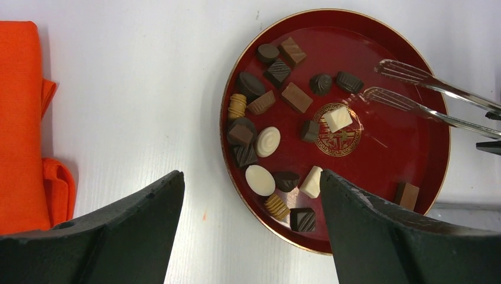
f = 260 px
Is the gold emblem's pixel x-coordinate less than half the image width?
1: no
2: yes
1

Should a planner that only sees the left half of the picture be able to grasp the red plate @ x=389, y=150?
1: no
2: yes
1

